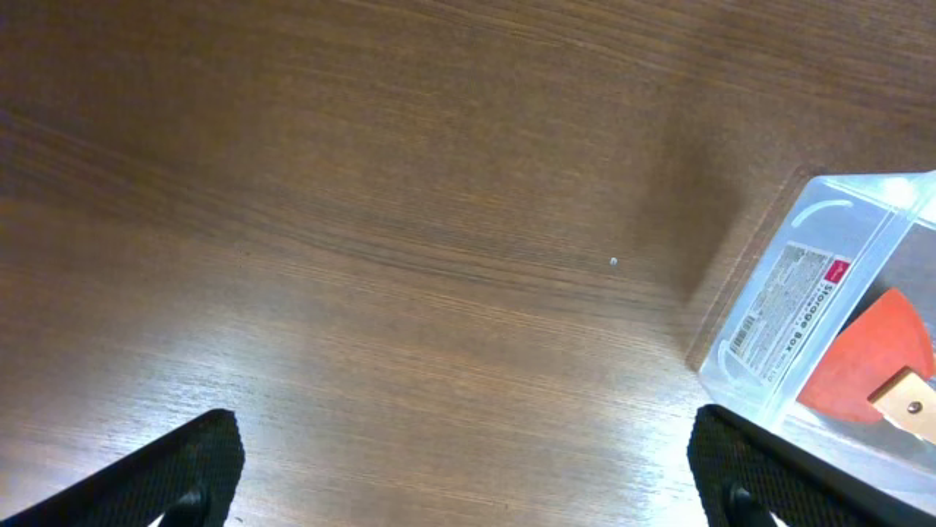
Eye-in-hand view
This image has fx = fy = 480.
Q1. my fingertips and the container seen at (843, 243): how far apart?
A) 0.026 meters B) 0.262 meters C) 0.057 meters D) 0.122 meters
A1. B) 0.262 meters

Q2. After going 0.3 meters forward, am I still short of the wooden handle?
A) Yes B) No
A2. B) No

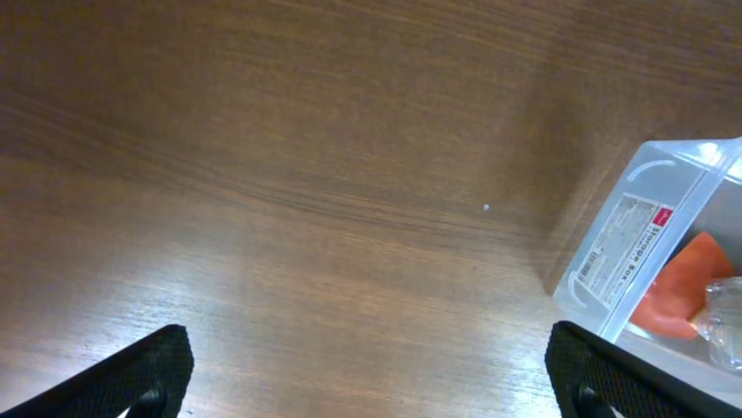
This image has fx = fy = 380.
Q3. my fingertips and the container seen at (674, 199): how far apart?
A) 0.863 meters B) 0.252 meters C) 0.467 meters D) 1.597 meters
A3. B) 0.252 meters

